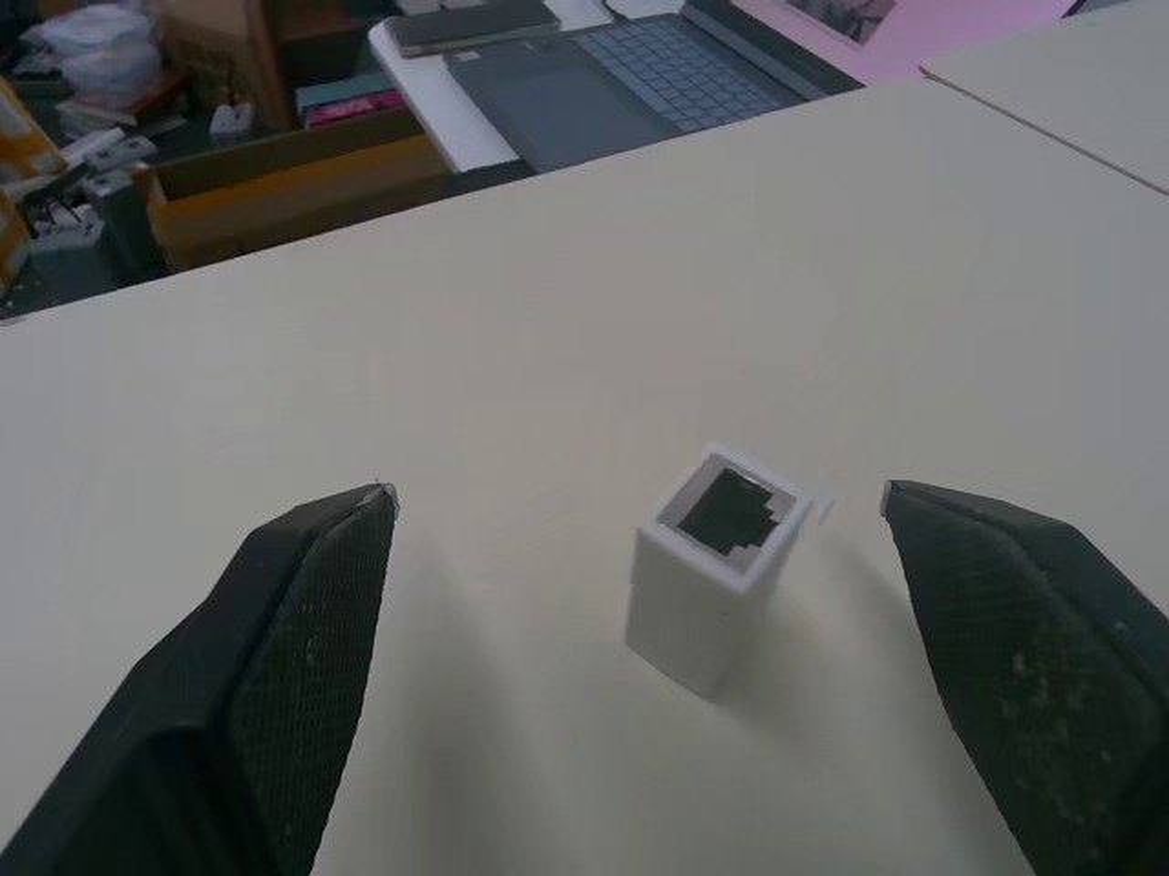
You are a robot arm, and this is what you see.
The real-world width of the white coupler is close to 17 mm.
Between the laptop and the white coupler, the lens is nearest to the white coupler.
